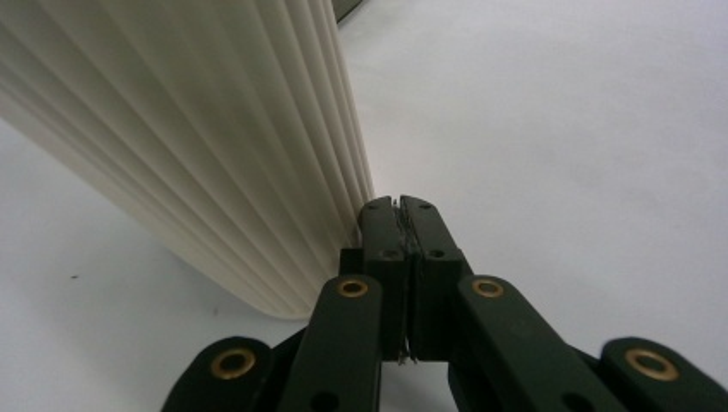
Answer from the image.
Any idea how far the spot at pixel [643, 169] is from the spot at pixel [478, 198]?
(A) 1.8 centimetres
(B) 2.6 centimetres
(C) 5.8 centimetres
(D) 3.9 centimetres
(C) 5.8 centimetres
Guess how far the spot at pixel [60, 260] is from the lens.
(A) 15.1 centimetres
(B) 8.1 centimetres
(A) 15.1 centimetres
From where this photo was taken, how far away is the spot at pixel [567, 117]?
(A) 14.7 centimetres
(B) 28.2 centimetres
(C) 4.0 centimetres
(D) 7.7 centimetres
(A) 14.7 centimetres
